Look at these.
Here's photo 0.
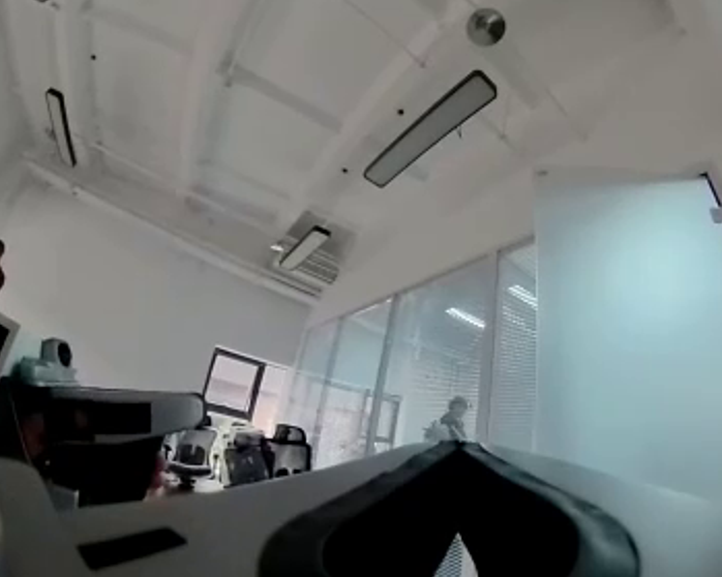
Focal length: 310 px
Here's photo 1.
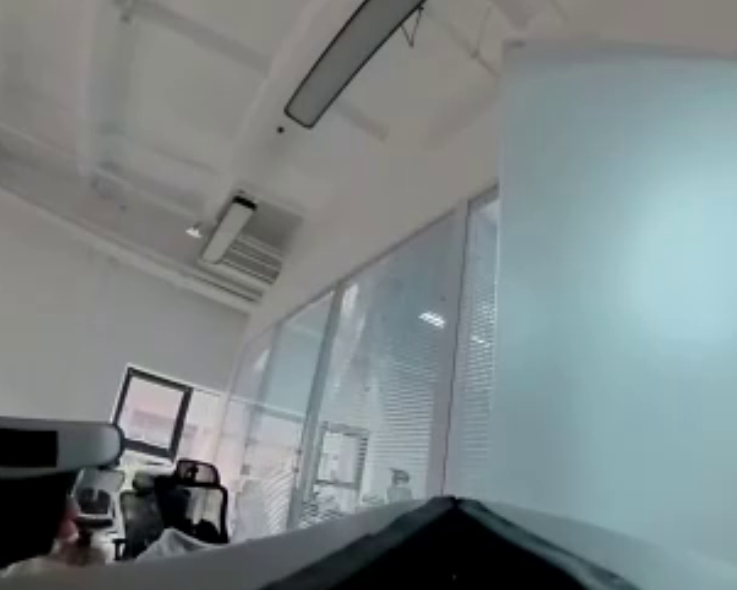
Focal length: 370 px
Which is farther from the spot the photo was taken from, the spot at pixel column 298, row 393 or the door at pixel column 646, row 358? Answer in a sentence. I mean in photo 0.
It would be the spot at pixel column 298, row 393.
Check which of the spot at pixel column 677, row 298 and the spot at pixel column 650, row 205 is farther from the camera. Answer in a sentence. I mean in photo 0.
It would be the spot at pixel column 650, row 205.
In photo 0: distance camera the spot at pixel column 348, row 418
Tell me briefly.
Somewhere near 295 centimetres.
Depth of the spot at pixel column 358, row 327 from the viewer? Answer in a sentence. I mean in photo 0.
The camera is 343 centimetres from the spot at pixel column 358, row 327.
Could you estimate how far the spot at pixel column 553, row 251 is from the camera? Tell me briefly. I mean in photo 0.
102 centimetres from the camera.
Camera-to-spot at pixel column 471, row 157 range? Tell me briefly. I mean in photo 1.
Depth: 182 centimetres.
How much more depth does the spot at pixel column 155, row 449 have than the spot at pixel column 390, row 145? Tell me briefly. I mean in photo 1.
Something like 118 centimetres.
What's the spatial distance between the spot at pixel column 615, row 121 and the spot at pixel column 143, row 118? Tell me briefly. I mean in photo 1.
386 centimetres
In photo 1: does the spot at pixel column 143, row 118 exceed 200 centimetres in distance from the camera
Yes
